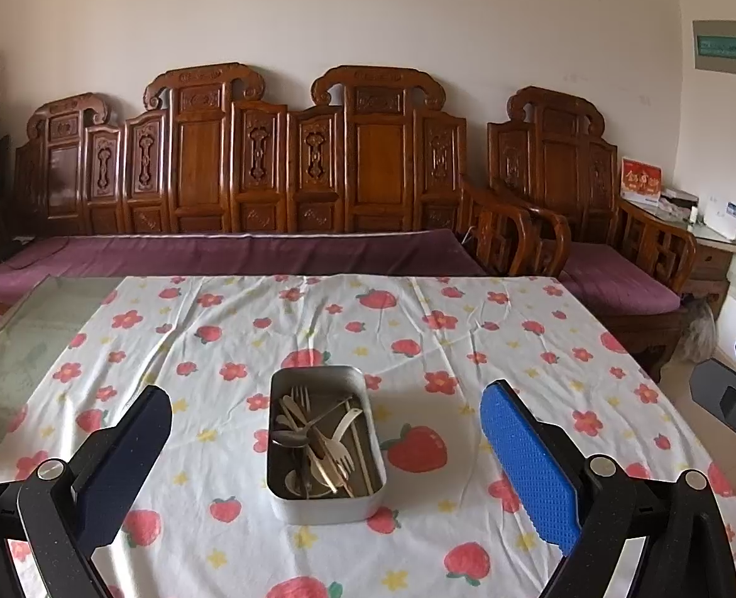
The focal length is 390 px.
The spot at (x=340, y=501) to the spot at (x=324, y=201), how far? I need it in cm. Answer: 124.9 centimeters
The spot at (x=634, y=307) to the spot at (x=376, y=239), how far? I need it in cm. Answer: 95.0 centimeters
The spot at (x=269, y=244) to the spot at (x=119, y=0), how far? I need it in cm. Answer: 134.3 centimeters
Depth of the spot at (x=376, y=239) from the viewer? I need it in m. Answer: 1.392 meters
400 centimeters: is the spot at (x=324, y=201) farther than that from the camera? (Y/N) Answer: N
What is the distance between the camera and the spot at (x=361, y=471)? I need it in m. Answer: 0.434 meters
